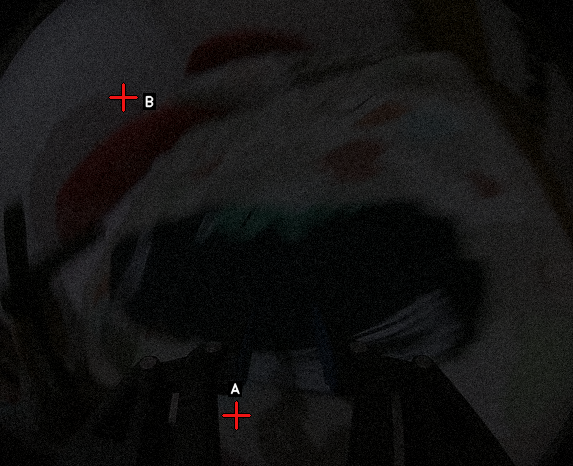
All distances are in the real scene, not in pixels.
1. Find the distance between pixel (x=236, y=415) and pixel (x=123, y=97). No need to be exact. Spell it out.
eighty-four inches
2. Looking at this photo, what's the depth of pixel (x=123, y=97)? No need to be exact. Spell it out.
forty-five inches
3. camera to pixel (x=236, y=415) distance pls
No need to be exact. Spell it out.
five inches
